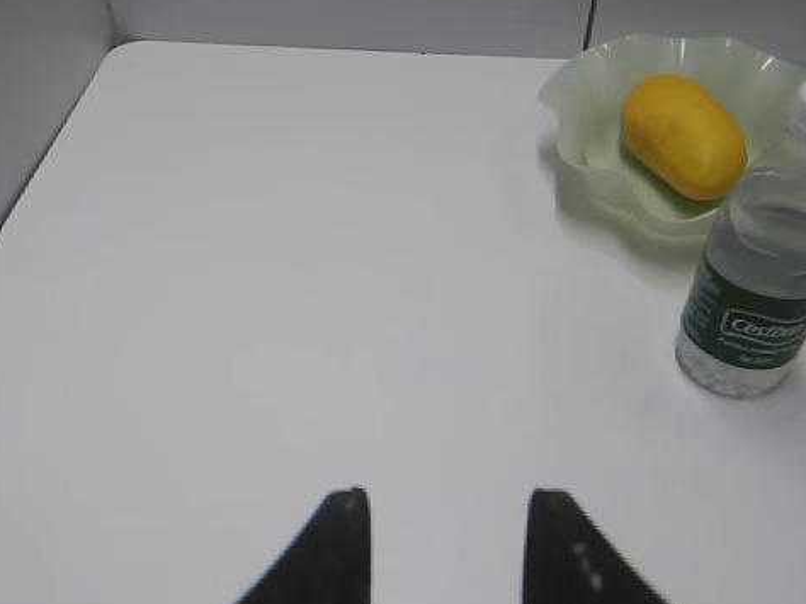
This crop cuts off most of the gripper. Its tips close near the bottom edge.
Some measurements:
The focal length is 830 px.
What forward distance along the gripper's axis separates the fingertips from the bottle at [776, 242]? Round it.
0.27m.
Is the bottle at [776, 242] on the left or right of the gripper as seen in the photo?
Right.
